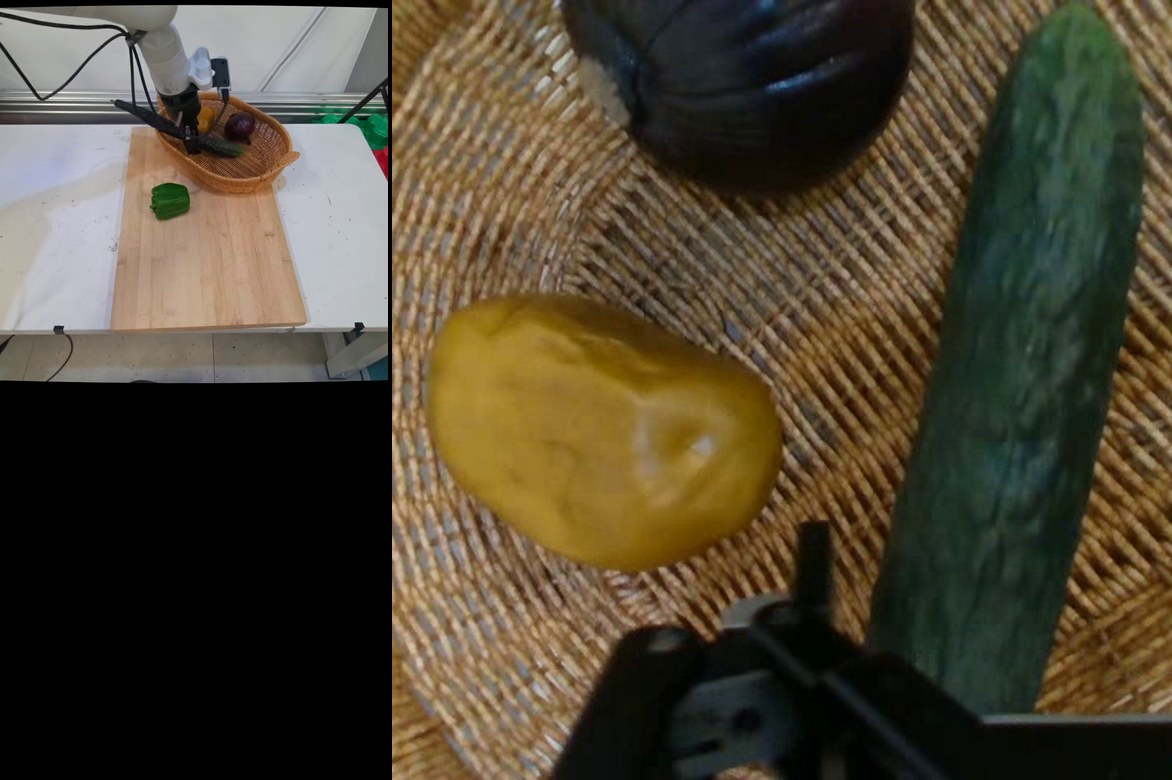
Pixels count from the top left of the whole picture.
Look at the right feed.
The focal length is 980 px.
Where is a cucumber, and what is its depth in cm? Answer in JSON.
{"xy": [1025, 390], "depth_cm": 19.6}
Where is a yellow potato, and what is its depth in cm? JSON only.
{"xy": [602, 431], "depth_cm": 22.9}
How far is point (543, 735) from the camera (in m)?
0.264
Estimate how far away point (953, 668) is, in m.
0.193
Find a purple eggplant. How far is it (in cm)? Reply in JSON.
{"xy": [737, 82], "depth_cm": 19.7}
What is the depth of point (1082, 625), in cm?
24.7
